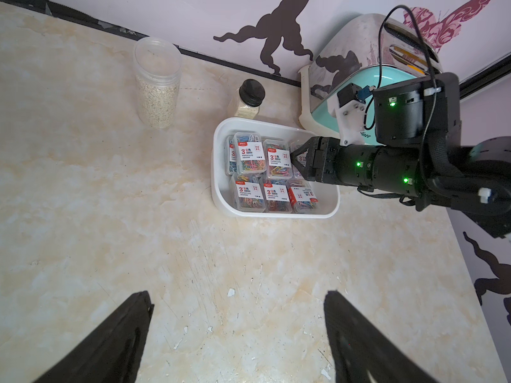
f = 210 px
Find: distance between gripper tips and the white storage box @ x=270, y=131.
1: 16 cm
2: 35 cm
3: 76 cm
2

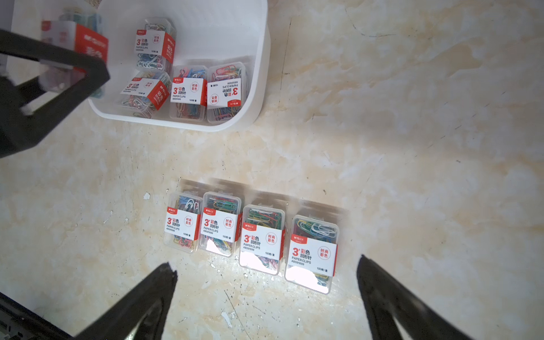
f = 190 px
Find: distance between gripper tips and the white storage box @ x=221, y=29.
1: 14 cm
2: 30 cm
2

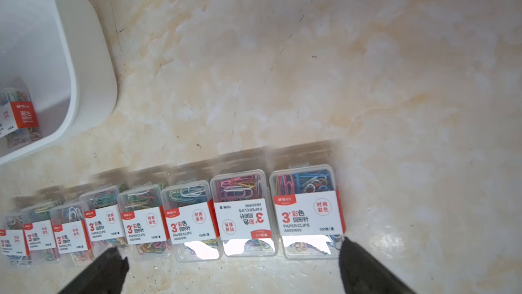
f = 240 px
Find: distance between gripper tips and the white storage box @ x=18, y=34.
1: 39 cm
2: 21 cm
1

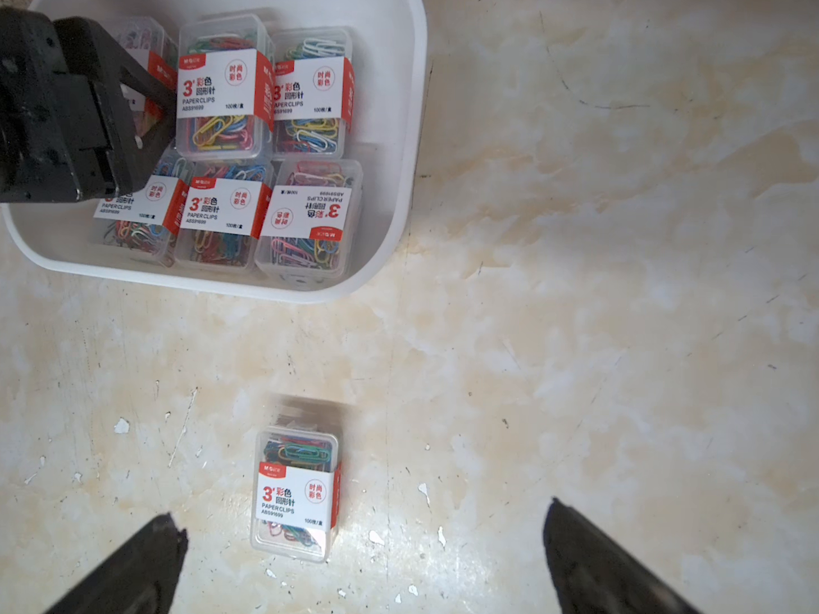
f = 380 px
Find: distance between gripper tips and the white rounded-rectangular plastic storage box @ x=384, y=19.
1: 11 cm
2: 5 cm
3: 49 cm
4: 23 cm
4

